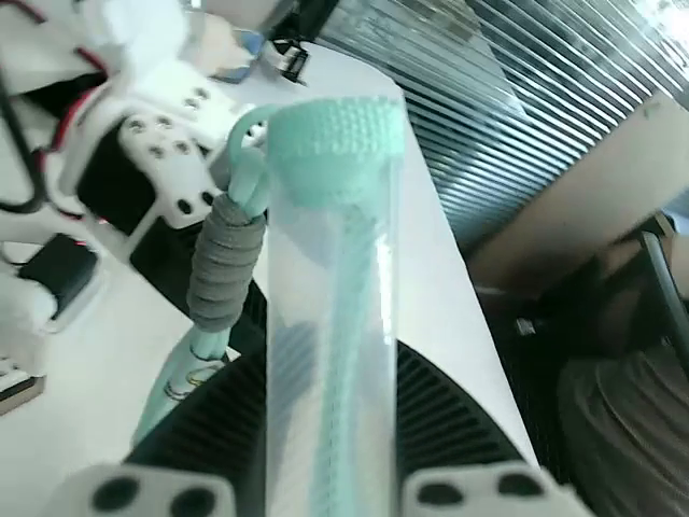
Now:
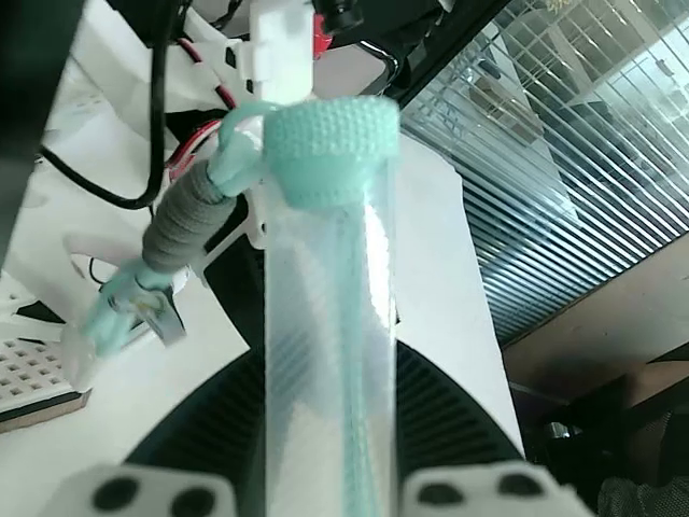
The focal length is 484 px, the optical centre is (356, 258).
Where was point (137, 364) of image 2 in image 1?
[88, 342]
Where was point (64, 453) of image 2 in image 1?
[30, 444]
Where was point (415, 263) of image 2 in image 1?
hidden
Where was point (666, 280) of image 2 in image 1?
[617, 162]
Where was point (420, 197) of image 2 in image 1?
hidden
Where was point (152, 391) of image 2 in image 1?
[110, 365]
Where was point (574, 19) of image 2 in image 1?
out of view
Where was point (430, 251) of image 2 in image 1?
hidden
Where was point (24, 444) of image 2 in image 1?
out of view
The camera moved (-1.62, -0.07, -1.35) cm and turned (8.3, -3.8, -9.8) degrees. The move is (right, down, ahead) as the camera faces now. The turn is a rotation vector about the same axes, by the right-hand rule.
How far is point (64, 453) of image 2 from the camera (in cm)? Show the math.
Match in image 1: (30, 444)
Lens distortion: small
Without the rotation = (30, 444) rotated by (-8.3, 3.8, 9.8) degrees = (25, 461)
Disparity in x = 25 - 64 = -39 px
Pixels from centre = 25 - 356 = -331 px
Depth = (focal length * move right - pixels from centre * move ahead) / disparity = (484 * (-1.62) - (-331) * (-1.35)) / (-39) = (-784.08 - 446.85) / (-39) = -1230.93 / (-39) = 31.6 cm
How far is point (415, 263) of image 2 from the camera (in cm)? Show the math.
Match in image 1: hidden, so can't triangulate
Depth ≈ 63.4 cm
